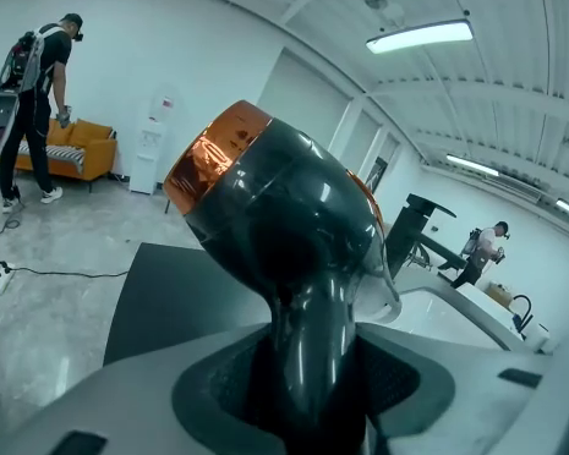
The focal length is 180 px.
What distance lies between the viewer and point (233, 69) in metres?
2.061

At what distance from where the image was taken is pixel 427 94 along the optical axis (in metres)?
2.033

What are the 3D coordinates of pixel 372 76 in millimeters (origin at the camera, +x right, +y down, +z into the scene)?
(1400, -2609, 2414)

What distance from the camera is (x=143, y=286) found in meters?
0.167

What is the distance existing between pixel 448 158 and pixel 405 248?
14.980 ft

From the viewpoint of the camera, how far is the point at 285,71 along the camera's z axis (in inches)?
93.40

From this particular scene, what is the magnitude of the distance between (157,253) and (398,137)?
493.5 centimetres

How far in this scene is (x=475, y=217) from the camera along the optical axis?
307.7 centimetres

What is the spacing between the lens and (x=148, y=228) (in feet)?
5.066

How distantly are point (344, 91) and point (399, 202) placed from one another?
3442mm

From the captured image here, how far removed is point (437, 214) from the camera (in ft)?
12.781

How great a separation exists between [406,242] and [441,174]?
553.6 cm

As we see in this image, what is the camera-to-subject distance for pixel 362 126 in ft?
10.896

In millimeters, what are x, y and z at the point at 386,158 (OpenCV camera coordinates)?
(2475, -1758, 4011)

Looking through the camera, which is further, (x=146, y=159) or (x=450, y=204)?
(x=450, y=204)

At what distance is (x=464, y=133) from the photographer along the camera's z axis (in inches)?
89.71

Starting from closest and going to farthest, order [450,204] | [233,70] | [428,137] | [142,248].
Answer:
[142,248]
[233,70]
[428,137]
[450,204]

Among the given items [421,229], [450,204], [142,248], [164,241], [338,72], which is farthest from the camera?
[450,204]

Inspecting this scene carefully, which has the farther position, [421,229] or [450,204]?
[450,204]

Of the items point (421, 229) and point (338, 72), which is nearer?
point (421, 229)

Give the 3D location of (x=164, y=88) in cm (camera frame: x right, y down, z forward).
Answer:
(-152.9, -169.9, 182.1)

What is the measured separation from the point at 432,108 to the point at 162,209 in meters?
4.315

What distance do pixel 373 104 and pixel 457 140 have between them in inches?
74.73
